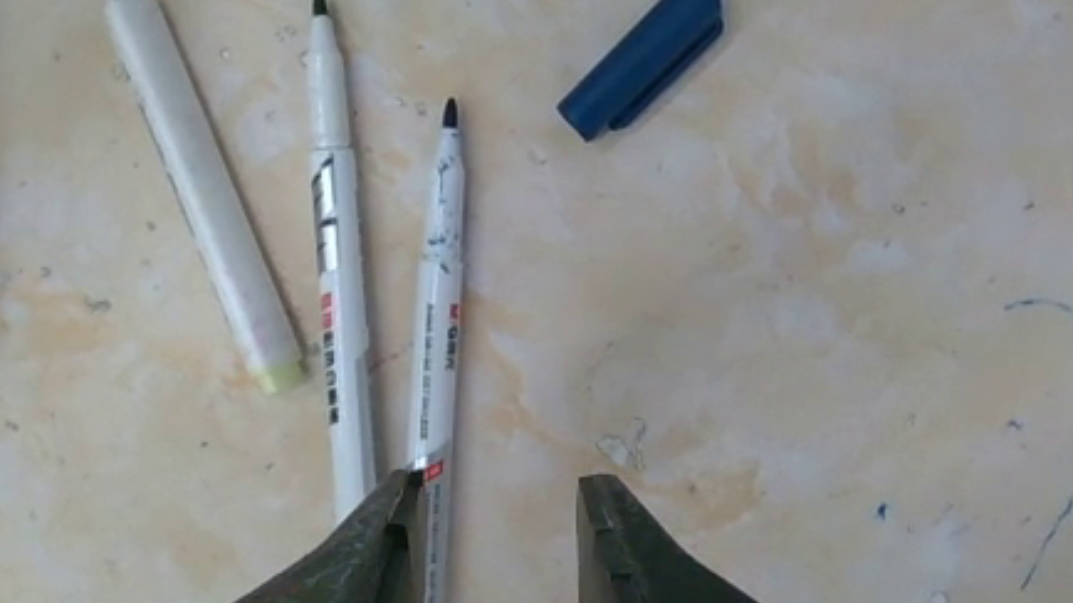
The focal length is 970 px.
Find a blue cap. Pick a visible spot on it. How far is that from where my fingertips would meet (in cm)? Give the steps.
Where the fingertips would meet: at (504, 485), depth ≈ 14.9 cm
Blue cap: at (681, 25), depth ≈ 20.4 cm
Forward = object depth - fingertip depth = 20.4 - 14.9 = 5.5 cm
Right of the fingertips ≈ 3.6 cm
Down from the fingertips ≈ -9.0 cm
Straight-line distance = √(forward² + right² + down²) = √(5.5² + 3.6² + (-9.0)²) = 11.1 cm
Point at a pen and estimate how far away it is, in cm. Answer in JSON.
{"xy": [142, 35], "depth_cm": 21.2}
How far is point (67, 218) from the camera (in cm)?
22.7
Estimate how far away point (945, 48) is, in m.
0.21
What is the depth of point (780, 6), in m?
0.21
